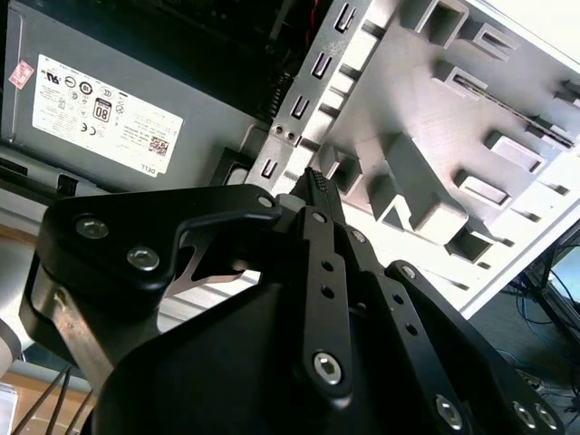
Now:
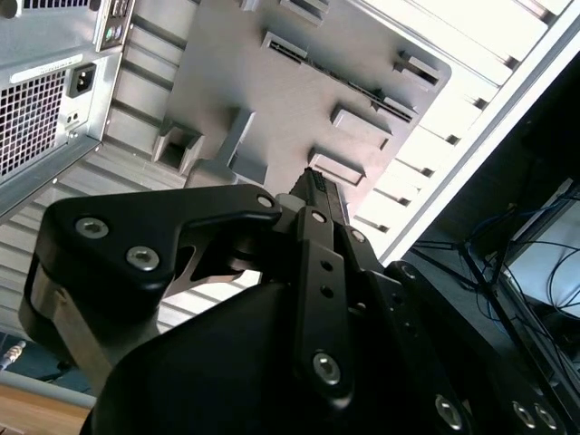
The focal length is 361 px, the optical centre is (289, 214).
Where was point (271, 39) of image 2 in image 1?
[456, 73]
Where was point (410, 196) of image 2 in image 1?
[541, 213]
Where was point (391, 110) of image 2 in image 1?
[555, 136]
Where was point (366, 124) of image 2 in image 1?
[522, 149]
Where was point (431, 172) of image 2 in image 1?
[567, 191]
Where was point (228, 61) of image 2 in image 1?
[397, 90]
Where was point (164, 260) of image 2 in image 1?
on the gripper
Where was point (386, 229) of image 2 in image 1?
[511, 244]
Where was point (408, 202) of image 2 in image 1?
[538, 219]
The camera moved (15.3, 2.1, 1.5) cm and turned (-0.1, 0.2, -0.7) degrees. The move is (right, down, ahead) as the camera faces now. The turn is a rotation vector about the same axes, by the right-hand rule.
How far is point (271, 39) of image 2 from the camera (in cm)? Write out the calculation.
Match in image 1: (456, 73)
Lens distortion: small
Corrected for the turn = (456, 73) rotated by (0.1, -0.2, 0.7) degrees = (456, 75)
Disparity in x = 456 - 271 = 185 px
Pixels from centre = 456 - 289 = 167 px
Depth = (focal length * move right - pixels from centre * move ahead) / disparity = (361 * 15.3 - 167 * 1.5) / 185 = (5523.3 - 250.5) / 185 = 5272.8 / 185 = 28.5 cm
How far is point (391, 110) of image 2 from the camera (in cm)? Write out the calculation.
Match in image 1: (555, 136)
Lens distortion: small
Corrected for the turn = (555, 136) rotated by (0.1, -0.2, 0.7) degrees = (554, 139)
Disparity in x = 554 - 391 = 163 px
Pixels from centre = 554 - 289 = 265 px
Depth = (focal length * move right - pixels from centre * move ahead) / disparity = (361 * 15.3 - 265 * 1.5) / 163 = (5523.3 - 397.5) / 163 = 5125.8 / 163 = 31.4 cm
